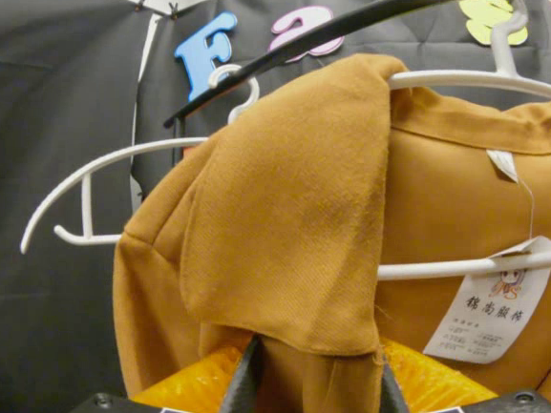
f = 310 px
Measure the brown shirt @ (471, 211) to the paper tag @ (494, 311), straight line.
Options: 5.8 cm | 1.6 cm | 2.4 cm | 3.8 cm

5.8 cm

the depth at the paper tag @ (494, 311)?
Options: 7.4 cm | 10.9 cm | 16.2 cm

10.9 cm

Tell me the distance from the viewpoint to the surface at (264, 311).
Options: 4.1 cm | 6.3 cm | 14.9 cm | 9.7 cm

9.7 cm

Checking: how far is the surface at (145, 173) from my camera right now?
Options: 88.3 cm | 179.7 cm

88.3 cm

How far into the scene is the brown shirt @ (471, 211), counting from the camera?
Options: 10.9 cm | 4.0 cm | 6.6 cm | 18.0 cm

10.9 cm

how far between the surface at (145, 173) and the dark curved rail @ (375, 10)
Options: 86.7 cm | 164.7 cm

86.7 cm

